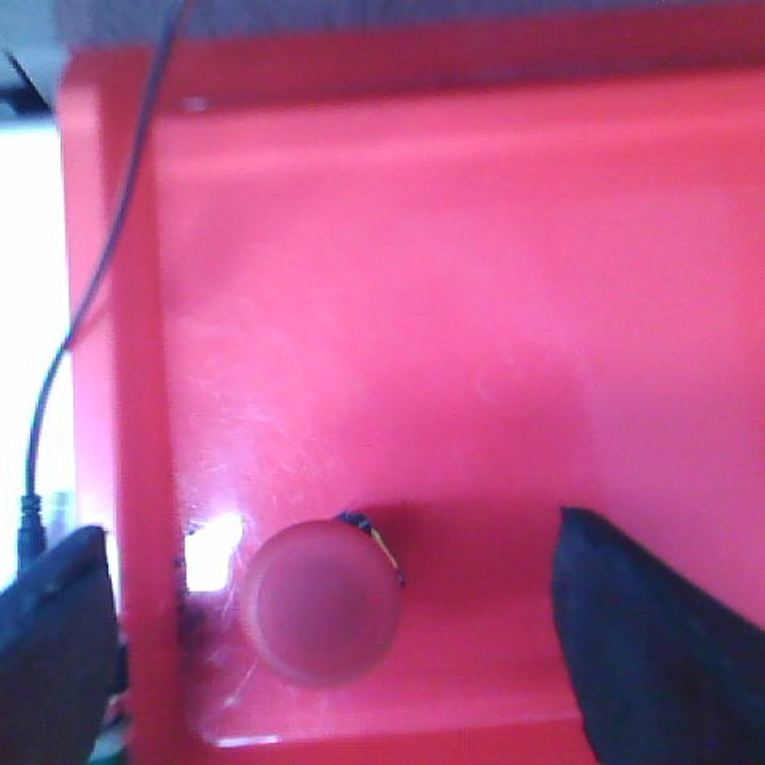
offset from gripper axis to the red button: 0.4 centimeters left, 4.5 centimeters down
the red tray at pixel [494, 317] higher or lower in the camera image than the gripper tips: higher
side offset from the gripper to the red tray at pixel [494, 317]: 5.6 centimeters right
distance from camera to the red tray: 27.1 centimeters
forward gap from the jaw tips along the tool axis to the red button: 5.3 centimeters
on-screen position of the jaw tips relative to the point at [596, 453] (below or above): below
